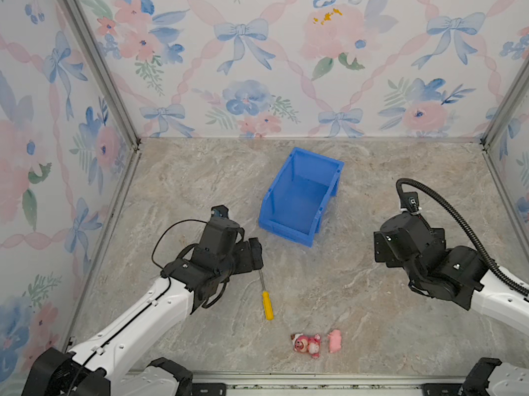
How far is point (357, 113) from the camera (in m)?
1.184
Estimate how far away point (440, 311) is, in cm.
88.0
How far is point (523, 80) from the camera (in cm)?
104.2
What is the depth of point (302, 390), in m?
0.783
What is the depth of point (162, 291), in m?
0.559
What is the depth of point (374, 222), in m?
1.035
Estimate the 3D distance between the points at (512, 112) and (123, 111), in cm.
119.1
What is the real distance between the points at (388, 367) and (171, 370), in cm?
45.4
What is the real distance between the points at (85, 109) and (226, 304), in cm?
64.4
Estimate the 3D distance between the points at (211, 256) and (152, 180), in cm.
57.1
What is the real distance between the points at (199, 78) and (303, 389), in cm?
84.7
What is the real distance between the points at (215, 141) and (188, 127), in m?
0.106
